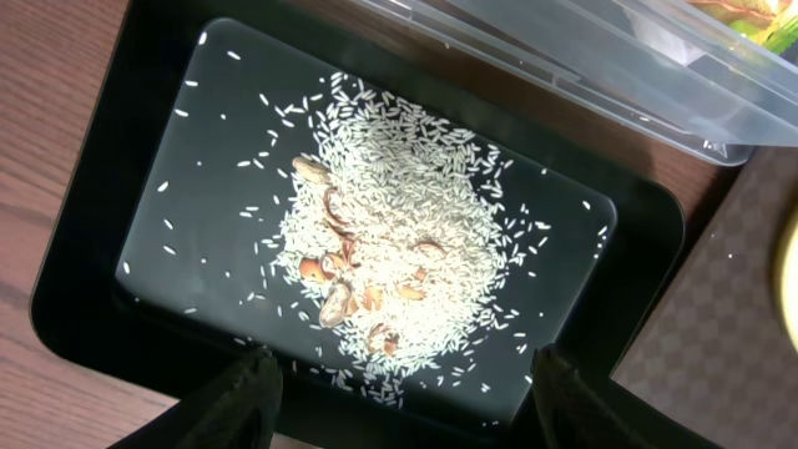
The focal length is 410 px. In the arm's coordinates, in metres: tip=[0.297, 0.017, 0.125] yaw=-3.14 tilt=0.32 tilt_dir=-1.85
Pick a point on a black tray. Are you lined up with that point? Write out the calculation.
Black tray: at (153, 349)
Going straight down, the gripper lands at: (379, 252)
Error right in the image ≈ -0.119 m
Error up in the image ≈ -0.051 m
Image right, in the arm's axes = (cos(yaw), sin(yaw)) = (cos(-3.14), sin(-3.14)) = (-1.000, -0.002)
Image up, in the arm's axes = (-sin(yaw), cos(yaw)) = (0.002, -1.000)
Move = error right × image right + error up × image up = -0.119 × (-1.000, -0.002) + (-0.051) × (0.002, -1.000) = (0.119, 0.051) m
Target = tip + move = (0.297, 0.017) + (0.119, 0.051) = (0.416, 0.068) m
Distance to move = √(0.119² + 0.051²) = 0.129 m
Lined up (within 0.02 m)? 0.129 ≥ 0.02, so no
